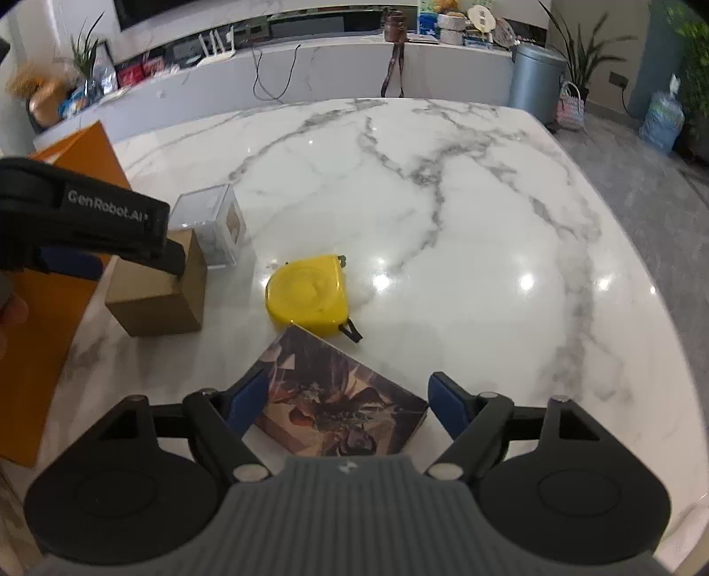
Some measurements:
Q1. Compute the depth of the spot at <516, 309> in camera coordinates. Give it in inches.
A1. 7.9 in

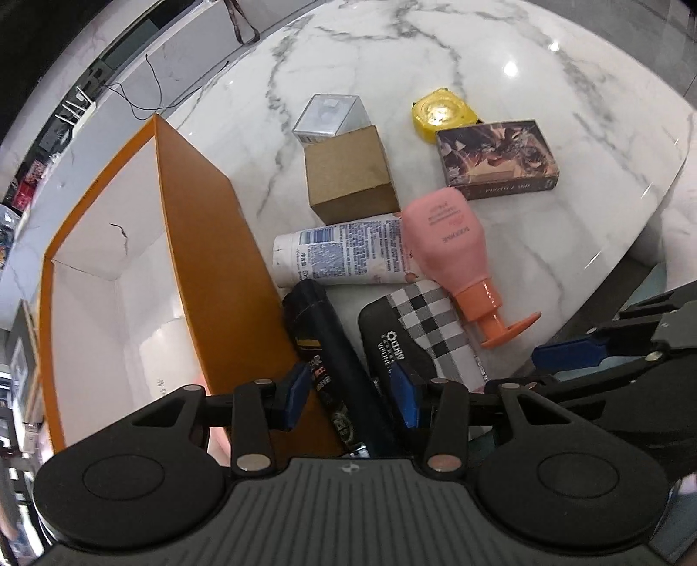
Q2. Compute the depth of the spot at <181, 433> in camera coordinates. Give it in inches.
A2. 2.6 in

